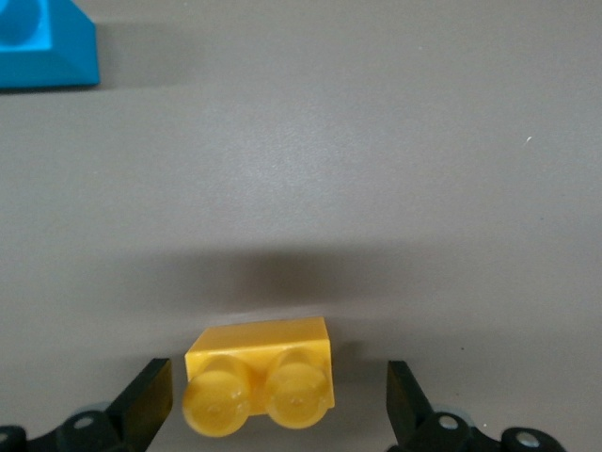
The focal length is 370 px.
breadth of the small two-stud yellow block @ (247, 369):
61 mm
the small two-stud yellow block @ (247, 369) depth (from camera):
162 mm
